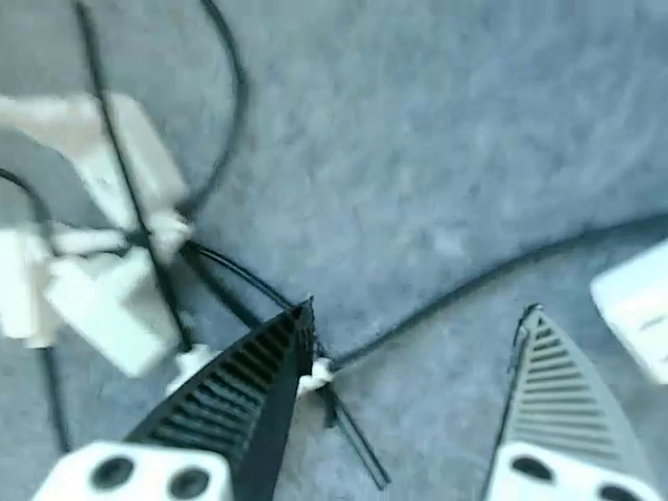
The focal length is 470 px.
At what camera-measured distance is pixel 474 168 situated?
0.522ft

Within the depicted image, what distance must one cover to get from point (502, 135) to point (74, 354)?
0.23 metres

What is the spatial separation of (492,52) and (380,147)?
0.05m

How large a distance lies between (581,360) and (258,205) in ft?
0.42

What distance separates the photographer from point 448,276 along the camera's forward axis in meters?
0.17

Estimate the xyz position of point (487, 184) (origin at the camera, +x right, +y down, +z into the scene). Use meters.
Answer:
(0.052, -0.023, 0.158)

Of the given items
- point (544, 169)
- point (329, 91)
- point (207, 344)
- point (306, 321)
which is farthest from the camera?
point (207, 344)

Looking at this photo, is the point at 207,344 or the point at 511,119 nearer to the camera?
the point at 511,119

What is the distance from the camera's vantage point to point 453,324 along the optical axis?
16.9 cm

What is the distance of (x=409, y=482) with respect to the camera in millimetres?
185

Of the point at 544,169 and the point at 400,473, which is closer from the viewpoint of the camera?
the point at 544,169

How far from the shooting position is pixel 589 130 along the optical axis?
0.14 m

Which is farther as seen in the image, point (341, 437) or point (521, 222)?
point (341, 437)

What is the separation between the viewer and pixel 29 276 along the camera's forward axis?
0.661 ft

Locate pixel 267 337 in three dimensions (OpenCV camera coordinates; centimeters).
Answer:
(-1.6, 2.1, 11.5)

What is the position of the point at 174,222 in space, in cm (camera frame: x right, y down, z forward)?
(-6.2, -1.1, 18.6)

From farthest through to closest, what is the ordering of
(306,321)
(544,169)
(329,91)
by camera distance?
(329,91) > (544,169) > (306,321)

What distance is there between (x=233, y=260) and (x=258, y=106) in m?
0.06

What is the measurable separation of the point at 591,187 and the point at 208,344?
0.16m

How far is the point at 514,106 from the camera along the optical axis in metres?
0.15

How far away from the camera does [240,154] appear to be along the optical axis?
19.1cm

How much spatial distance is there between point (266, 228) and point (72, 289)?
0.08m

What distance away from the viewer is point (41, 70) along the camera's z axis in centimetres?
22.5
